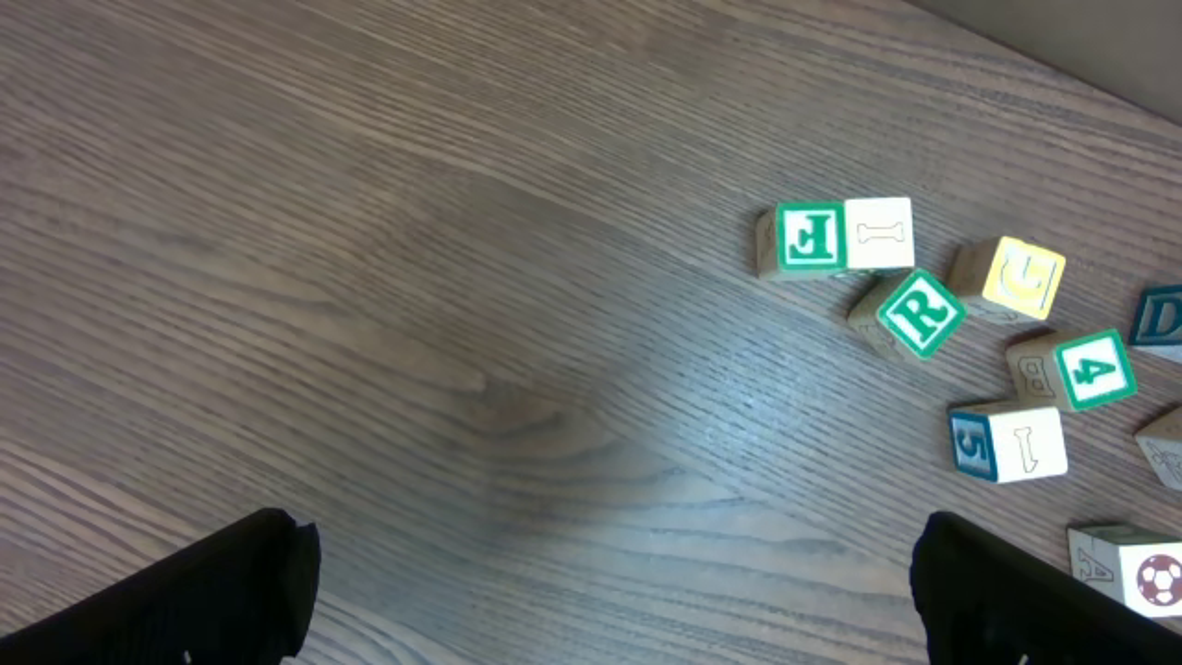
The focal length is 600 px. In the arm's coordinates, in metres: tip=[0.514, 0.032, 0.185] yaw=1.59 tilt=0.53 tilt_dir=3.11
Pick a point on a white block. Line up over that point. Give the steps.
White block: at (1007, 433)
Where the gripper would land: (577, 434)
Gap right in the picture ~ 0.184 m
Gap up in the picture ~ 0.003 m
Picture right, in the arm's axes = (cos(yaw), sin(yaw)) = (cos(1.59), sin(1.59)) = (-0.019, 1.000)
Picture up, in the arm's axes = (-sin(yaw), cos(yaw)) = (-1.000, -0.019)
Move = gap right * picture right + gap up * picture up = 0.184 * (-0.019, 1.000) + 0.003 * (-1.000, -0.019) = (-0.006, 0.184) m
Goal = tip + move = (0.514, 0.032) + (-0.006, 0.184) = (0.508, 0.216) m
Distance to move = sqrt((-0.006)**2 + 0.184**2) = 0.184 m
Lined up to begin with (within 0.02 m)? 0.184 >= 0.02, so no
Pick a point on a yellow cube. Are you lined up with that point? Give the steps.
Yellow cube: at (1007, 274)
Where the gripper would land: (577, 434)
Gap right in the picture ~ 0.185 m
Gap up in the picture ~ 0.072 m
Picture right, in the arm's axes = (cos(yaw), sin(yaw)) = (cos(1.59), sin(1.59)) = (-0.019, 1.000)
Picture up, in the arm's axes = (-sin(yaw), cos(yaw)) = (-1.000, -0.019)
Move = gap right * picture right + gap up * picture up = 0.185 * (-0.019, 1.000) + 0.072 * (-1.000, -0.019) = (-0.076, 0.184) m
Goal = tip + move = (0.514, 0.032) + (-0.076, 0.184) = (0.438, 0.216) m
Distance to move = sqrt((-0.076)**2 + 0.184**2) = 0.199 m
Lined up (within 0.02 m)? 0.199 >= 0.02, so no
